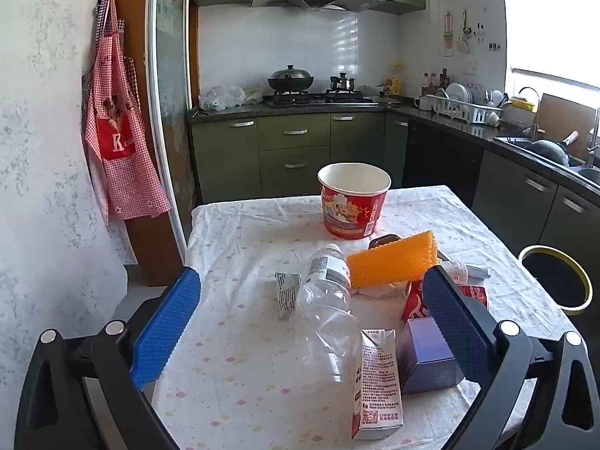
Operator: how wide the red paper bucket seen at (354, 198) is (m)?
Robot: 0.114 m
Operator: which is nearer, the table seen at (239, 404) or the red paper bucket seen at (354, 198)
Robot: the table
